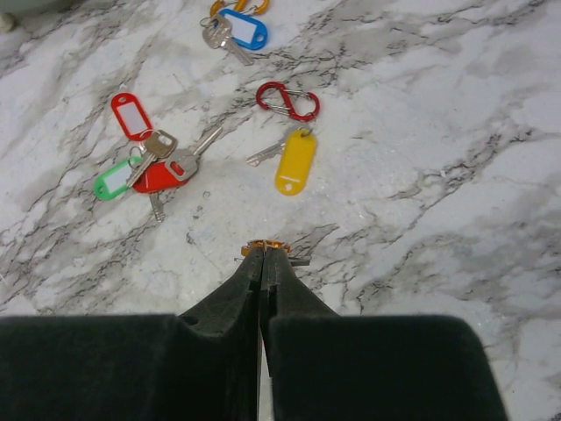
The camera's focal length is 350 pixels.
Input: What's the distance from my viewpoint to the point at 374,265? [mm] Digits only.
Output: 231
Input: in the picture how much farther away the point at 521,374 is than the point at 252,273
[mm] Digits only.
Output: 94
Input: How far is the point at 450,60 from where the picture was taken? [mm] Digits only.
Output: 241
Input: Which has the larger depth value, the point at 521,377 or the point at 473,70?
Output: point at 473,70
Input: Can you tell how far the point at 535,152 is from the camera? [mm] Digits only.
Output: 221
Input: Measure the point at 450,60 to the point at 521,374, straight line. [mm] Digits only.
Output: 209
